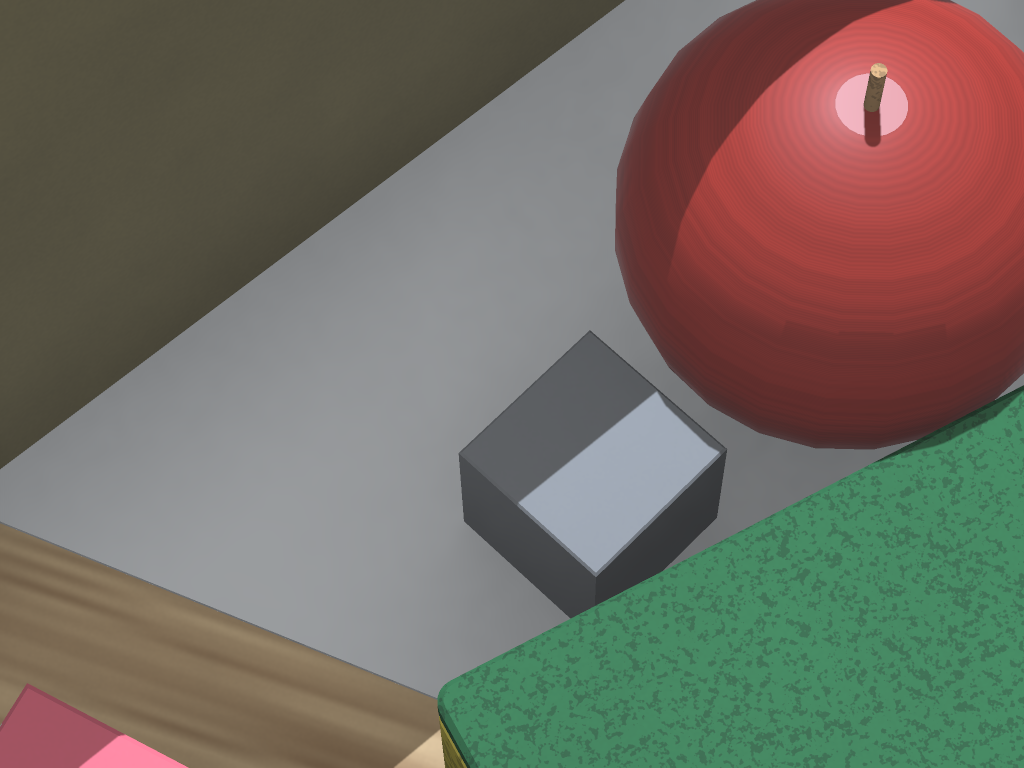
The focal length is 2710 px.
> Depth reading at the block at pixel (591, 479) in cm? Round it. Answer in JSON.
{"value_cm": 43}
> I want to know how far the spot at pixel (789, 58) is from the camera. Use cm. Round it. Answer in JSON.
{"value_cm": 42}
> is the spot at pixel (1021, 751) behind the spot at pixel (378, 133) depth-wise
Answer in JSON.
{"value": false}
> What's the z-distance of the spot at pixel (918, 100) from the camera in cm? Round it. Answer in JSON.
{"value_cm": 42}
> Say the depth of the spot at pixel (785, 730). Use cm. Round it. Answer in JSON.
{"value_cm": 41}
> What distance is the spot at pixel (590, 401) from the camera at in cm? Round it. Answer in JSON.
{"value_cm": 44}
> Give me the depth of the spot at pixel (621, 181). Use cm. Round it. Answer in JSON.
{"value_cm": 44}
